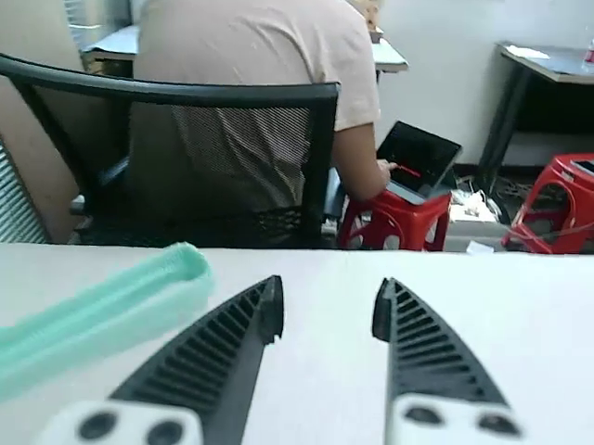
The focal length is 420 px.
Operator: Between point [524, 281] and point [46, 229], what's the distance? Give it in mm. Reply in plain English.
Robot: 1264 millimeters or so.
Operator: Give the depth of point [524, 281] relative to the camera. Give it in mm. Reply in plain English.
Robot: Close to 519 millimeters.
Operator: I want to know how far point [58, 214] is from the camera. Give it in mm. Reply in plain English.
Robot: That's 1272 millimeters.
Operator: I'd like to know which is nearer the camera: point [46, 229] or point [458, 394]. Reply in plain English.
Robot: Point [458, 394], it seems.
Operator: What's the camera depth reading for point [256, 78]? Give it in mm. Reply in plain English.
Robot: About 654 millimeters.
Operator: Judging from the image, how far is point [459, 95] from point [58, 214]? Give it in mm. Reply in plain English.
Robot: Best guess: 1969 millimeters.
